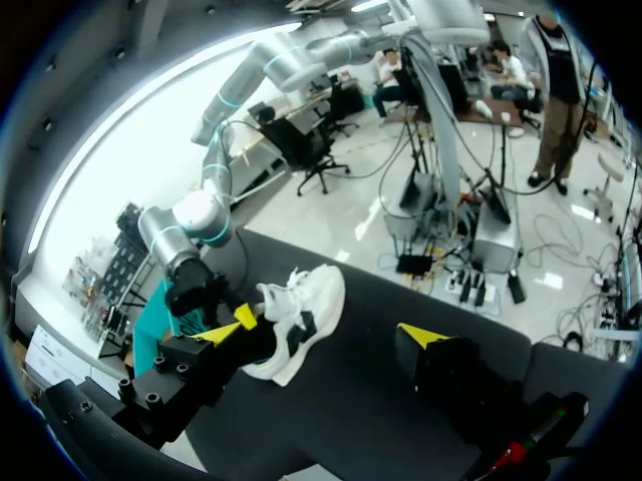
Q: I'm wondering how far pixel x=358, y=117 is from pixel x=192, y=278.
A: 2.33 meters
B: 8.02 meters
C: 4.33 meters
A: C
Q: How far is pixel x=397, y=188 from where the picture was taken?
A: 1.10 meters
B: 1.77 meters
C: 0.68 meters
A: B
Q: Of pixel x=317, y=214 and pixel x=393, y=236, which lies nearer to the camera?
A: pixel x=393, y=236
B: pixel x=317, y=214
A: A
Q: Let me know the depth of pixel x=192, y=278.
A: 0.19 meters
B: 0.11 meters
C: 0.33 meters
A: C
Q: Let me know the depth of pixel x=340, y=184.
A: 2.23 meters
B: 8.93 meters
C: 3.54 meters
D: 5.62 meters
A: A
